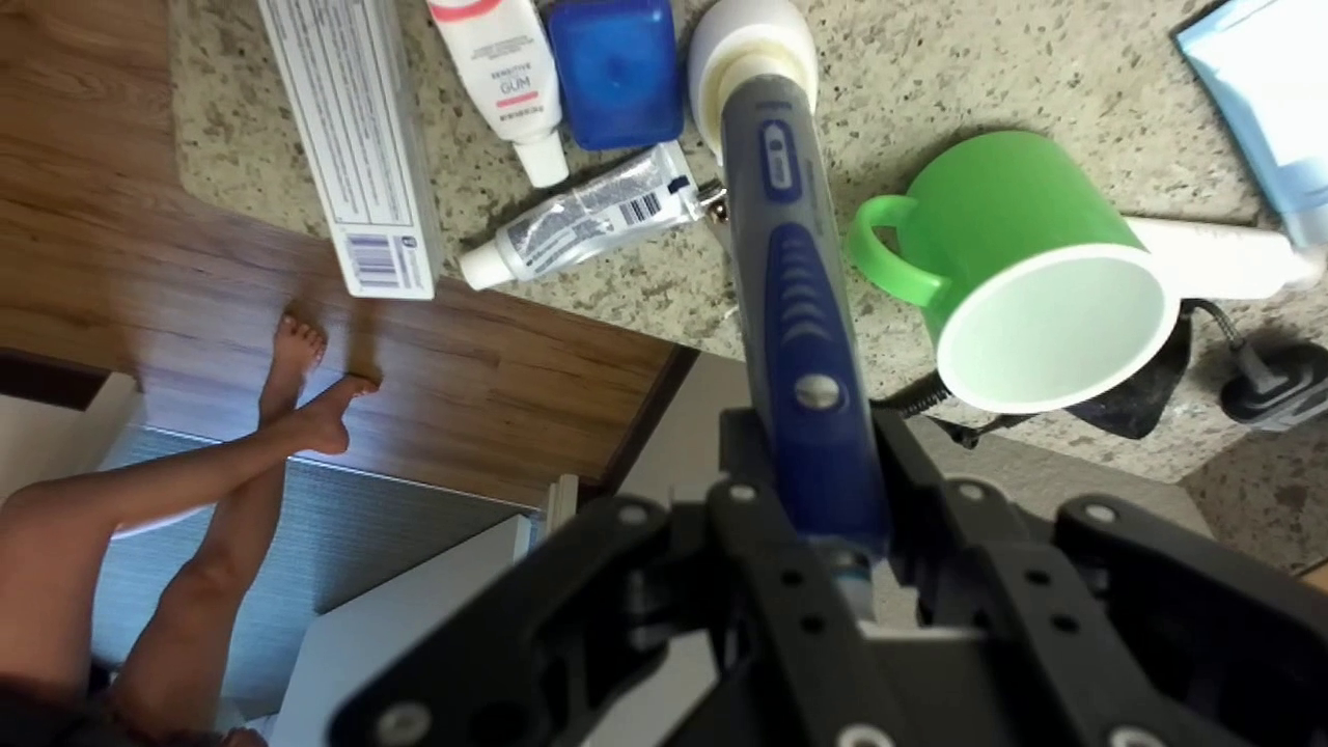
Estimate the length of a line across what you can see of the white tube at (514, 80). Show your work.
Real size ≈ 3.2 cm
Edge pixels: (473, 100), (554, 62)
Apparent size = sqrt((554 - 473)^2 + (100 - 62)^2) = 89 px
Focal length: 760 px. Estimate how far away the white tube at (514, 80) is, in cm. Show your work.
Distance from the camera = focal length * real size / apparent size = 760 * 3.2 / 89 = 27.3 cm
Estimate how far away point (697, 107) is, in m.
0.264
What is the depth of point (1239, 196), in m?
0.326
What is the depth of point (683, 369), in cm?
160.5
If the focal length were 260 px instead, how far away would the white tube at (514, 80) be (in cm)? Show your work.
Distance from the camera = focal length * real size / apparent size = 260 * 3.2 / 89 = 9.3 cm
